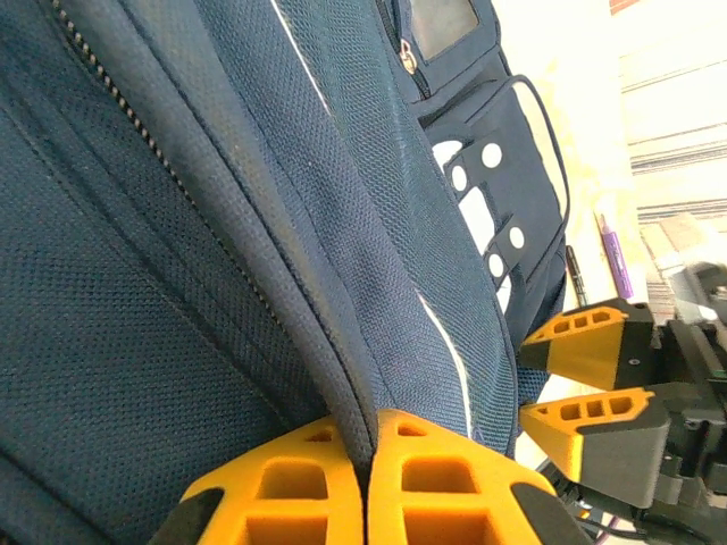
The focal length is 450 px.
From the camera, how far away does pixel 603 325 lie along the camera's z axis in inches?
9.42

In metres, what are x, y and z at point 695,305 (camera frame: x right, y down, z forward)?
(0.140, 0.014, 0.184)

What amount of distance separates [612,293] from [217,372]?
0.565 m

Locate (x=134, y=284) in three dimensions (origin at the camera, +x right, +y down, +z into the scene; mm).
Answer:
(-45, 2, 89)

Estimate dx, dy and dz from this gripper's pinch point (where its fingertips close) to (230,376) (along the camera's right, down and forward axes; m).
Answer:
(-0.030, -0.012, 0.003)

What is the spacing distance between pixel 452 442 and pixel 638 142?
0.689 meters

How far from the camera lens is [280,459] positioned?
0.072 m

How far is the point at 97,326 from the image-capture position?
85mm

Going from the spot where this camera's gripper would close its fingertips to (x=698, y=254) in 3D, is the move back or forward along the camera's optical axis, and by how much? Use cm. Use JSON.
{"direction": "forward", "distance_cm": 7.9}

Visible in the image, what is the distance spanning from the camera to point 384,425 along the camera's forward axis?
0.271 feet

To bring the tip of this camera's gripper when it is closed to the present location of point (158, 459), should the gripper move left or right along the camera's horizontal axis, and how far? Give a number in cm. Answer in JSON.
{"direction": "left", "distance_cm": 4.1}

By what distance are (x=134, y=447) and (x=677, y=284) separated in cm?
20.1

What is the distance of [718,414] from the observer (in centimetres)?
17.4

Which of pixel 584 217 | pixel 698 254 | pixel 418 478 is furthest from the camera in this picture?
pixel 584 217

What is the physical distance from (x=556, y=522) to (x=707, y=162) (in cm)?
68.3

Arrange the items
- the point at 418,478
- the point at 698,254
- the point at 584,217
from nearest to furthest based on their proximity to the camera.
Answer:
the point at 418,478 < the point at 698,254 < the point at 584,217

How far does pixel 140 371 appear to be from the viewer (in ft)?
0.289

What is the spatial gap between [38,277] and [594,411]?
0.213 m

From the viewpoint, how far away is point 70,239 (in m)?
0.083

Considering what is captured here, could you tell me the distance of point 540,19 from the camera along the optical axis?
0.444m

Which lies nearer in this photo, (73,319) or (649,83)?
(73,319)

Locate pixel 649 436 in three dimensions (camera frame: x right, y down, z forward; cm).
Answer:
(11.7, 6.7, 17.9)

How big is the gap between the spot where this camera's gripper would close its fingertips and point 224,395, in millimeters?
32

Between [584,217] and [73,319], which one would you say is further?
[584,217]

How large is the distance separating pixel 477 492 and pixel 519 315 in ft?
0.732

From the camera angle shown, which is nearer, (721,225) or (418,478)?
(418,478)

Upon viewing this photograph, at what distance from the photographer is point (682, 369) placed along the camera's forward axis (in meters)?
0.203
